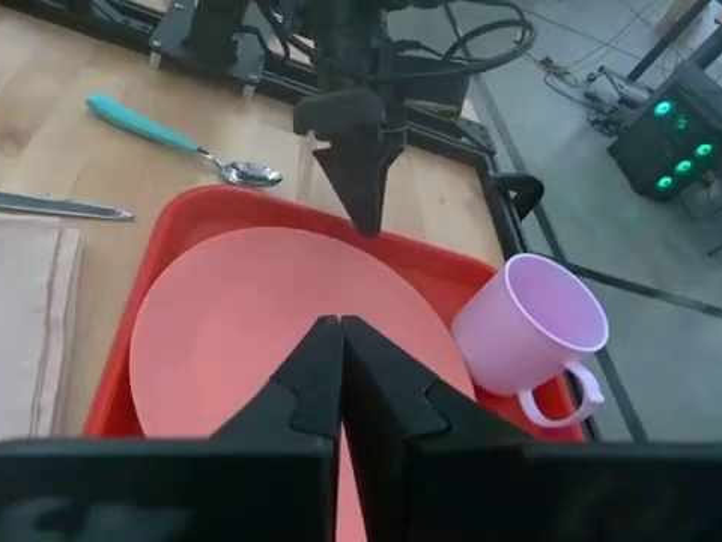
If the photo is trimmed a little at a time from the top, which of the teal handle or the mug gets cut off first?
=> The teal handle
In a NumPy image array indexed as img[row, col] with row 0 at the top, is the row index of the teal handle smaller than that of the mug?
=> Yes
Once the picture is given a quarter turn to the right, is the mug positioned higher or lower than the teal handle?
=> Lower
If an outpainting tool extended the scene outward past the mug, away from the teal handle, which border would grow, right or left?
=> Right
